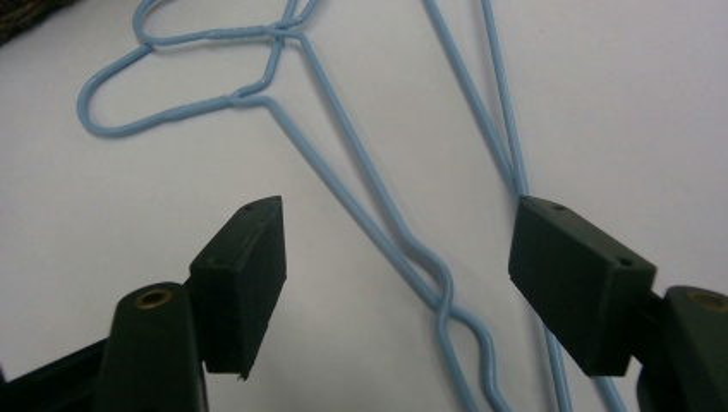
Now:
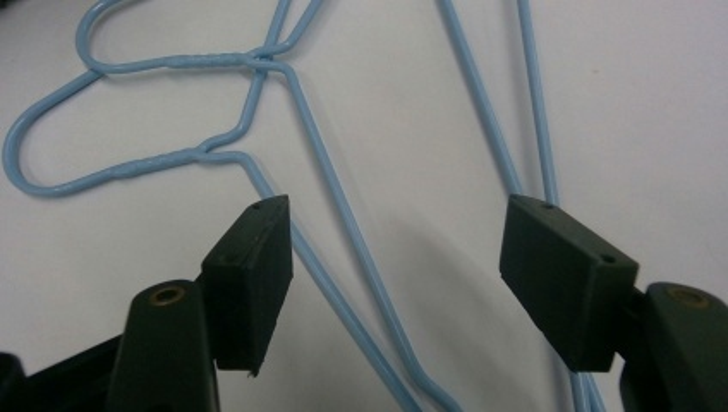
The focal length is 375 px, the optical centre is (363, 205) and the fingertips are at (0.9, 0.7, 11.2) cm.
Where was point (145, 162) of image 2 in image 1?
[189, 107]
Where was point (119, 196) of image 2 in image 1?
[169, 134]
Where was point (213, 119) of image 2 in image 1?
[243, 75]
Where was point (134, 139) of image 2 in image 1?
[180, 93]
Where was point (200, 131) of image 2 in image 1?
[232, 83]
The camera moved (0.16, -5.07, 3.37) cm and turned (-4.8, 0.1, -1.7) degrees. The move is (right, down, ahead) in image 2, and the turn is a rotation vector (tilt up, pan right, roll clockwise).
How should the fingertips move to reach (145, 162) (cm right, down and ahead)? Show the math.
In image 1: (189, 107)
Lens distortion: small
Without the rotation = (189, 107) rotated by (4.8, -0.1, 1.7) degrees = (187, 67)
Shift in y = 67 - 162 = -95 px
Pixels from centre = 67 - 205 = -138 px
Depth = (focal length * move down - pixels from centre * move ahead) / shift = (375 * (-5.07) - (-138) * 3.37) / (-95) = (-1901.25 - (-465.06)) / (-95) = -1436.19 / (-95) = 15.1 cm
Right of the camera = (x - centre x) * depth / focal length = (145 - 363) * 15.1 / 375 = -8.8 cm
Down from the camera = (y - centre y) * depth / focal length = (162 - 205) * 15.1 / 375 = -1.7 cm
Offset = (right, down, depth) - fingertips = (-8.8, -1.7, 15.1) - (0.9, 0.7, 11.2) = (-9.7, -2.4, 3.9) cm
Between the fingers? no
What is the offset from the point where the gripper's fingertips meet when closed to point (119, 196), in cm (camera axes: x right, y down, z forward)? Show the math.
In image 1: (169, 134)
Lens distortion: small
Without the rotation = (169, 134) rotated by (4.8, -0.1, 1.7) degrees = (167, 95)
Shift in y = 95 - 196 = -101 px
Pixels from centre = 95 - 205 = -110 px
Depth = (focal length * move down - pixels from centre * move ahead) / shift = (375 * (-5.07) - (-110) * 3.37) / (-101) = (-1901.25 - (-370.7)) / (-101) = -1530.55 / (-101) = 15.2 cm
Right of the camera = (x - centre x) * depth / focal length = (119 - 363) * 15.2 / 375 = -9.9 cm
Down from the camera = (y - centre y) * depth / focal length = (196 - 205) * 15.2 / 375 = -0.4 cm
Offset = (right, down, depth) - fingertips = (-9.9, -0.4, 15.2) - (0.9, 0.7, 11.2) = (-10.8, -1.1, 4.0) cm
Between the fingers? no
